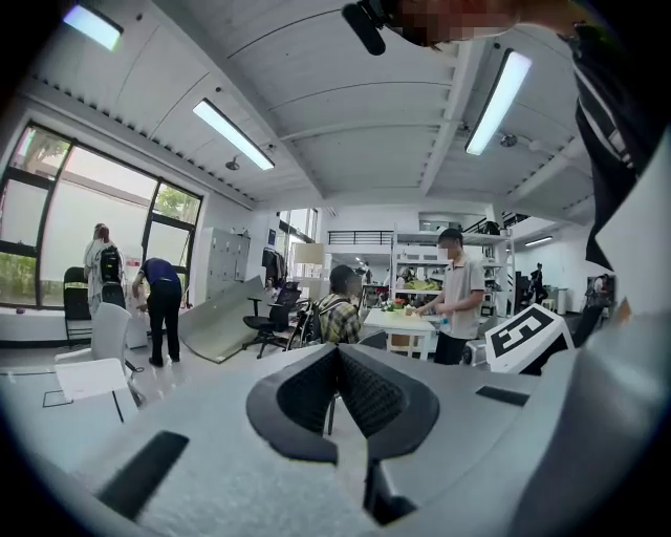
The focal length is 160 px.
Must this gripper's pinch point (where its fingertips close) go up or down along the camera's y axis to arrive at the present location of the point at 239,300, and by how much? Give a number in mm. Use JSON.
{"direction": "down", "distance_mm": 599}

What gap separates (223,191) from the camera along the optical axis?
268.5cm

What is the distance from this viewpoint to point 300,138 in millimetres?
1722

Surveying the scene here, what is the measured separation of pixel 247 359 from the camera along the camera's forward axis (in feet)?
5.659

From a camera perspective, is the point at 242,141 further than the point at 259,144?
No

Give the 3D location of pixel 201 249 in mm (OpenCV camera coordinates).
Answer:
(-2343, -294, 2310)

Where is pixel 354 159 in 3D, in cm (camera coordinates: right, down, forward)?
(29.5, -158.0, 210.5)

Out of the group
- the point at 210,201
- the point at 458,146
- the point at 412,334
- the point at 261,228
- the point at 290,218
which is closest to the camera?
the point at 412,334

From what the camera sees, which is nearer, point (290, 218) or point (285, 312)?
point (285, 312)

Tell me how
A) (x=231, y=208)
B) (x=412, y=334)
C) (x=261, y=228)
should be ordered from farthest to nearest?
(x=261, y=228), (x=231, y=208), (x=412, y=334)

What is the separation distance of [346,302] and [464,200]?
3056mm

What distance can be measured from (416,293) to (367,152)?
6.836 ft

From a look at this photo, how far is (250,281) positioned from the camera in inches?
120.00

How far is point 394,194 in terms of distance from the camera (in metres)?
2.756

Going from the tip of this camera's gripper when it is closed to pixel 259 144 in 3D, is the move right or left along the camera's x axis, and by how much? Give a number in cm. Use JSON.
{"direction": "left", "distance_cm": 104.9}

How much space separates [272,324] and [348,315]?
1.485 metres

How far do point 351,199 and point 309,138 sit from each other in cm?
145.1

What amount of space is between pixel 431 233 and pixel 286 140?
2.338 meters

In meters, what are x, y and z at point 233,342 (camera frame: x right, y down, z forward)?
(-1.453, 1.097, 1.915)

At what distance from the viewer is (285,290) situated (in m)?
2.564

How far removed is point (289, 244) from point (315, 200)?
7.596 ft

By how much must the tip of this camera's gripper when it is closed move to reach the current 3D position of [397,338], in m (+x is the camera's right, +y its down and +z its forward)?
(0.905, 1.003, 1.997)

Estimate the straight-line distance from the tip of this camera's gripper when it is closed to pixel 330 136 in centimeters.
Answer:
230.7

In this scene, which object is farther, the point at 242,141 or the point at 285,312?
the point at 285,312

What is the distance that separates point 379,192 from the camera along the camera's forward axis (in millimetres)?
2837

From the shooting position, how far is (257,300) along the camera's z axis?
7.587ft

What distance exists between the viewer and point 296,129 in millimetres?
1561
